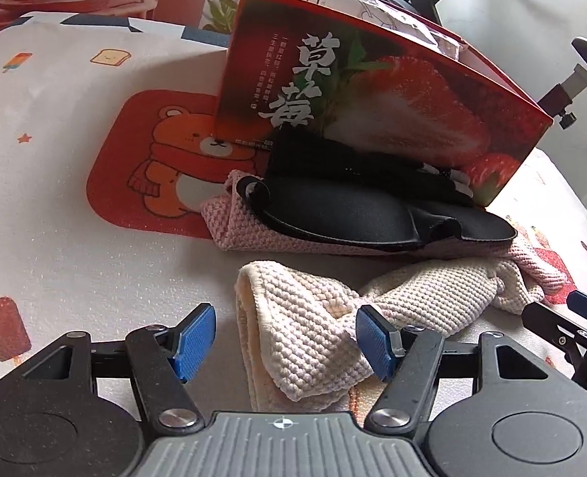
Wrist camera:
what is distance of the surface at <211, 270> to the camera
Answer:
About 20.8 cm from the camera.
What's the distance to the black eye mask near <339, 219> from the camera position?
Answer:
21.2 cm.
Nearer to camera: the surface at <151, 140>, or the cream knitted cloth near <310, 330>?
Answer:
the cream knitted cloth near <310, 330>
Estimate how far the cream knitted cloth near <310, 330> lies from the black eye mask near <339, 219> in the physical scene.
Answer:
Close to 8.3 cm.
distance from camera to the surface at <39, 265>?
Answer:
The surface at <39, 265> sits about 16.8 cm away.
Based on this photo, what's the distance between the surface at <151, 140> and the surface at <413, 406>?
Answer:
They're about 26.6 cm apart.
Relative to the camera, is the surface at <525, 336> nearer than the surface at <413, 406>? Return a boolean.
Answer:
False
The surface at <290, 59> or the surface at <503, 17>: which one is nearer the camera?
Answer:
The surface at <290, 59> is nearer the lens.
